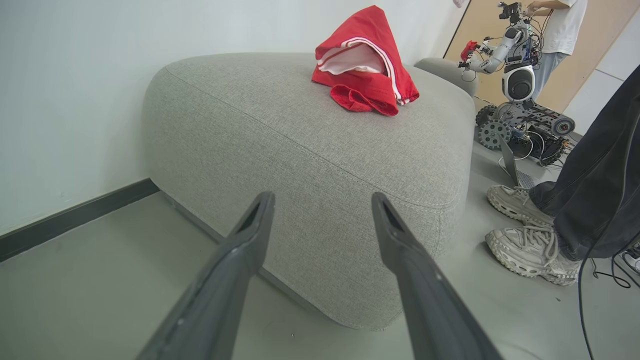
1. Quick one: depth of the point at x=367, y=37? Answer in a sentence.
Seen from the camera, the point at x=367, y=37 lies at a depth of 367 mm.
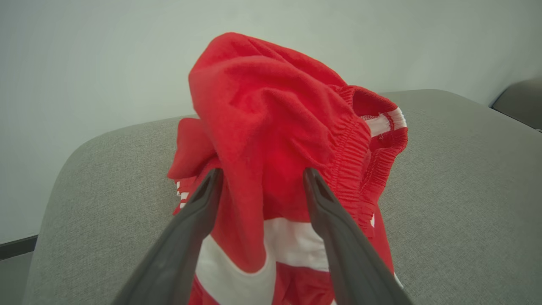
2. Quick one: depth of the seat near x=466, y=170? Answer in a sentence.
Seen from the camera, the seat near x=466, y=170 lies at a depth of 244 mm.
